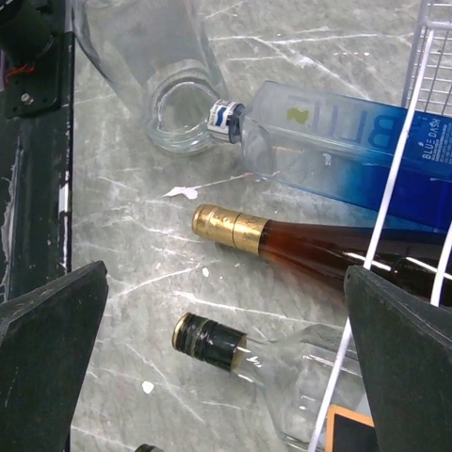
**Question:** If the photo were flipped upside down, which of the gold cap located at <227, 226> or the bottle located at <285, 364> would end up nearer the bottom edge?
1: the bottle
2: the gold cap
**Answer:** 2

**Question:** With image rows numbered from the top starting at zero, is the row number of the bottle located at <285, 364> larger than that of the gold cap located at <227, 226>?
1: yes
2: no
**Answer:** 1

